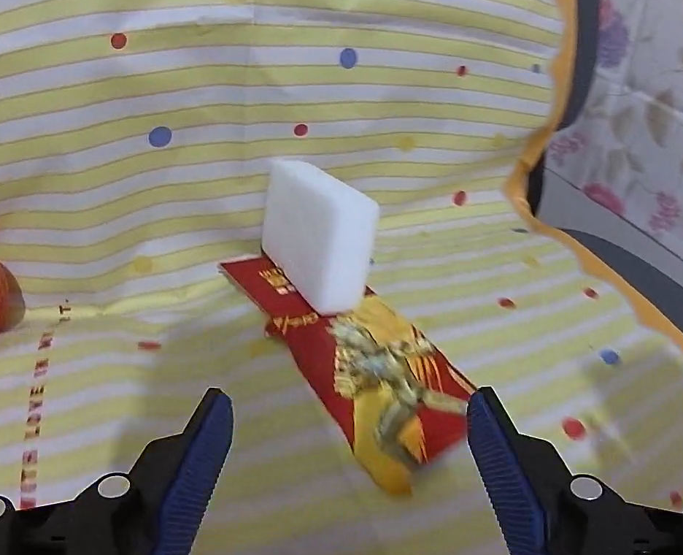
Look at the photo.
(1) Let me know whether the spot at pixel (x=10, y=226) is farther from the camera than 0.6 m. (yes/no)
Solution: no
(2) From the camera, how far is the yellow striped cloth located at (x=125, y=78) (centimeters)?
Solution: ~22.3 cm
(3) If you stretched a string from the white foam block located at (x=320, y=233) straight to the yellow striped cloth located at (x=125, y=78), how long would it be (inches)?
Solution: ~5.9 in
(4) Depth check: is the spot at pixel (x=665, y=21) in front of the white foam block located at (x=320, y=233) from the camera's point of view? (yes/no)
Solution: no
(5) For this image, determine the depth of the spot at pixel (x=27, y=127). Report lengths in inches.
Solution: ~8.3 in
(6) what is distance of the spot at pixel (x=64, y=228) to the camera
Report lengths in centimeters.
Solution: ~25.8 cm
